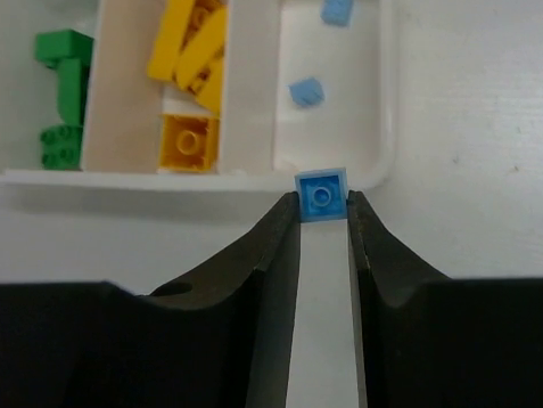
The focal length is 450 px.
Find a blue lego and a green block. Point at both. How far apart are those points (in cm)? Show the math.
Blue lego: pixel (323, 187), depth ≈ 14.5 cm
Green block: pixel (60, 140), depth ≈ 31.1 cm
Difference across the image ≈ 19.1 cm
Depth difference = 31.1 − 14.5 = 16.6 cm
Straight-line distance = √(difference across the image² + depth difference²) = √(19.1² + 16.6²) = 25.3 cm
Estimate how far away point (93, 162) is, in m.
0.250
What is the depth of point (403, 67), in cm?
27.3
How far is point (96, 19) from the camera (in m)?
0.339
